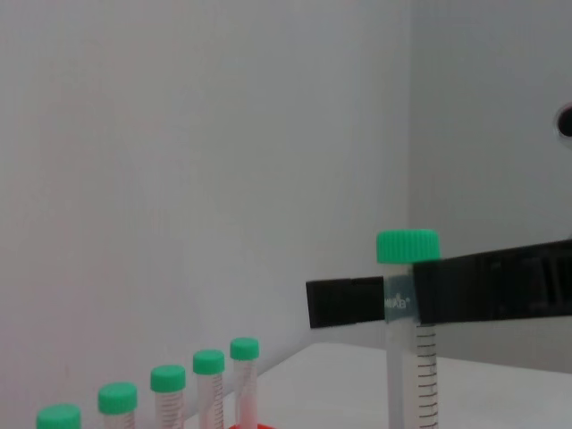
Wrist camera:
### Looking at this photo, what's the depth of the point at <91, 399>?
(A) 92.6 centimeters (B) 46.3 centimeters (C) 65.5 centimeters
B

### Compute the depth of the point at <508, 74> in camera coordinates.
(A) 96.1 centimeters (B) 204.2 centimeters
A

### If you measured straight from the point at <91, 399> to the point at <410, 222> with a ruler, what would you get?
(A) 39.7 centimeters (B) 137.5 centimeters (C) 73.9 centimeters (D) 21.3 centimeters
C

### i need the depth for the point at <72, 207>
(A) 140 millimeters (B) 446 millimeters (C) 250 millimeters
B

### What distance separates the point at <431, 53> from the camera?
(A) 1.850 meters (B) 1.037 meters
B

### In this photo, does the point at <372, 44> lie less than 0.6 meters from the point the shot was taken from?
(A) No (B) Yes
A

